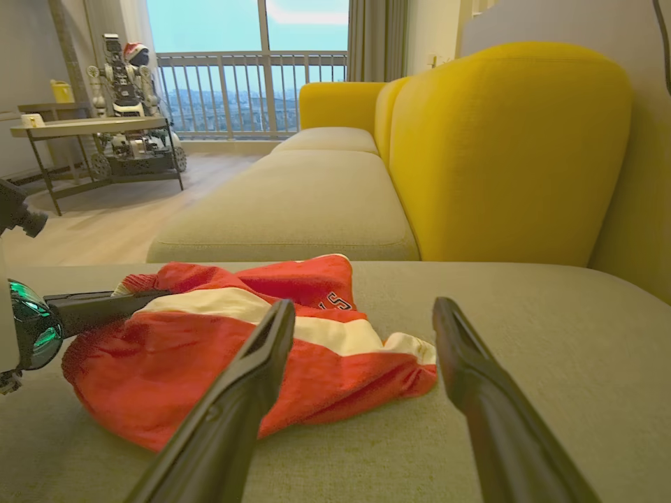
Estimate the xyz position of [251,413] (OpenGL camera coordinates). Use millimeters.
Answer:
(-19, -36, -75)

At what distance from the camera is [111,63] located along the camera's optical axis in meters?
2.637

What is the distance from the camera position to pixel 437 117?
67.5cm

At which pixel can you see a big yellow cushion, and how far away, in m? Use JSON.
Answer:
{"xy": [504, 154], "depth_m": 0.555}

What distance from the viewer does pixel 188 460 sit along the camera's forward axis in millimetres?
59

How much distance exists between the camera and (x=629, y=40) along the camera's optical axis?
56.3 cm

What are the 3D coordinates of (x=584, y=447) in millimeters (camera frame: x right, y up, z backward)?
(174, -136, -215)

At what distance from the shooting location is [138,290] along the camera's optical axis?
29.0cm

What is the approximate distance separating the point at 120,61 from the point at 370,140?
1.977m

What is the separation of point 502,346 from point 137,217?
6.844 feet

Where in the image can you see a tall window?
(245, 28)

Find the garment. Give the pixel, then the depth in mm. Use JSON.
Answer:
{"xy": [189, 364], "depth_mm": 243}

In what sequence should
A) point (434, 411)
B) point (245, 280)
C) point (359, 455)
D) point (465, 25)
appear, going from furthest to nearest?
point (465, 25), point (245, 280), point (434, 411), point (359, 455)

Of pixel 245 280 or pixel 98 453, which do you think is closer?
pixel 98 453

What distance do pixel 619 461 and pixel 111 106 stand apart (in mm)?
3370

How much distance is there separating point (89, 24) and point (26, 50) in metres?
0.723

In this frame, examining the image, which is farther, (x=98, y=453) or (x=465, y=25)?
(x=465, y=25)

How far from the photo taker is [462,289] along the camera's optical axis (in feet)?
1.357

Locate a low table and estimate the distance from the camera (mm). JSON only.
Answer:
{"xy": [92, 127], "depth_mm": 1954}

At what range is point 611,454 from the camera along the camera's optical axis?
210mm

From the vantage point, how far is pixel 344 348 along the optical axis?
25.8 centimetres
